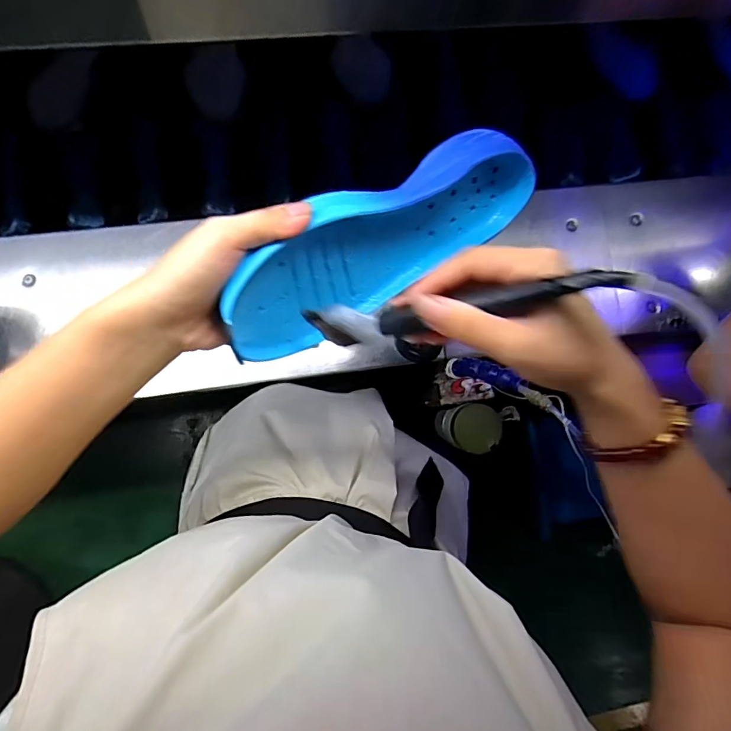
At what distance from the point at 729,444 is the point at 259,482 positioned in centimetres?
71.7

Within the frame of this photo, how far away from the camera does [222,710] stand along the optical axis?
0.151 meters

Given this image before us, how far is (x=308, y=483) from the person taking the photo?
1.289ft

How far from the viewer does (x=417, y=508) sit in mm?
420

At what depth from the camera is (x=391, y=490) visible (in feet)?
1.313

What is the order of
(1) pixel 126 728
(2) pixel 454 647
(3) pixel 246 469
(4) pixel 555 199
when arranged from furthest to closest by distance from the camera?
(4) pixel 555 199, (3) pixel 246 469, (2) pixel 454 647, (1) pixel 126 728

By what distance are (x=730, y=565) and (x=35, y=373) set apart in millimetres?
405

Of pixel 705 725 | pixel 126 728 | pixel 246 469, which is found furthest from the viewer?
pixel 246 469

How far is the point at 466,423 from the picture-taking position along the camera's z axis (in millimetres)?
683

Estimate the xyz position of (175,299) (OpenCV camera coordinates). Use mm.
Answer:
(-102, -35, 245)

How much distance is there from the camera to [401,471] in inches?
19.27

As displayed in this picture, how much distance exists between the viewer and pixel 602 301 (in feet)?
2.438

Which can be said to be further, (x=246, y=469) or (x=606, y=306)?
(x=606, y=306)

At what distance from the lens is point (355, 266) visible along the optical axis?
0.332 m

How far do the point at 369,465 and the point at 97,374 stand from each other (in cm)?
23.6

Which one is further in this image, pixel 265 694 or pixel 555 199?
pixel 555 199

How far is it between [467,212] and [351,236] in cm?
11.4

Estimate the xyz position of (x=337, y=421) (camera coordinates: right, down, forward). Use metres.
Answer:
(-0.029, 0.058, 0.468)

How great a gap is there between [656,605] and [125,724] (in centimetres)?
30.2

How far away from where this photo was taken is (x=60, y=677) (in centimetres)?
17.3

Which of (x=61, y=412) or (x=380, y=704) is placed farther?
(x=61, y=412)

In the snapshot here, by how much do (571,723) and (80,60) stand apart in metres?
0.772

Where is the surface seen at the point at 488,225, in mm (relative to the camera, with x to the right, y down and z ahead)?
(104, -117, 384)
